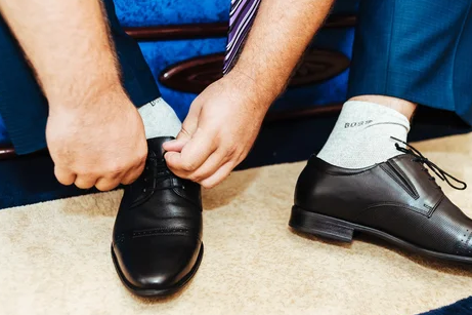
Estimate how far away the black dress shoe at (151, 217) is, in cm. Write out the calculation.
Opposite edges: (157, 137), (157, 296)
Physical size across the view ≈ 20.9 cm
Size in pixels = 296 − 137 = 159 px
Focal length ≈ 520 px
Depth = focal length × physical size / size in pixels = 520 × 20.9 / 159 = 68.4 cm
